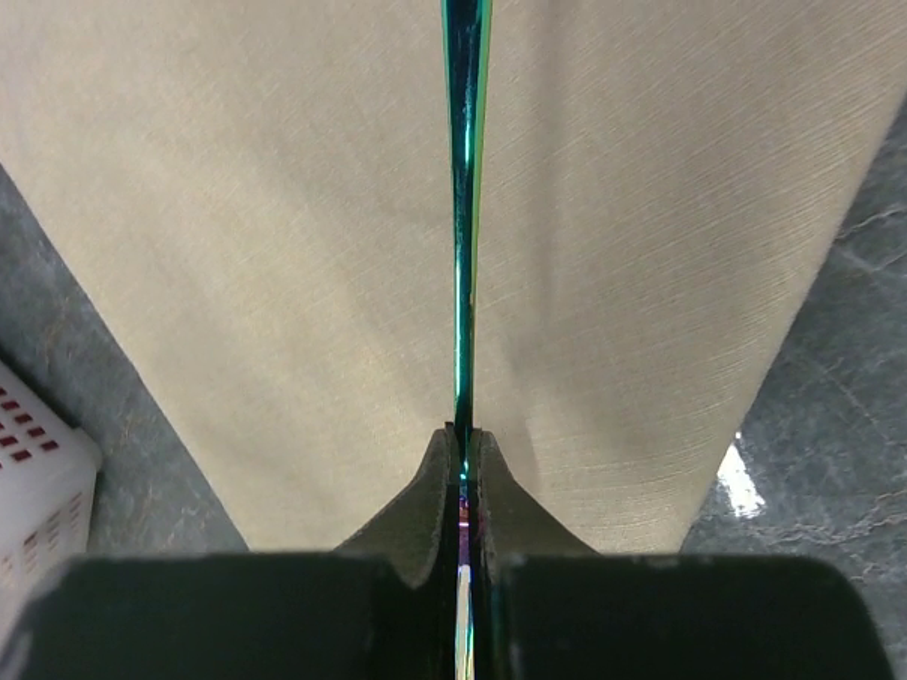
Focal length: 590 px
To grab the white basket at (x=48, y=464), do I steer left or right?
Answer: left
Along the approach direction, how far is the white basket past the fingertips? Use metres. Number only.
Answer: 0.07
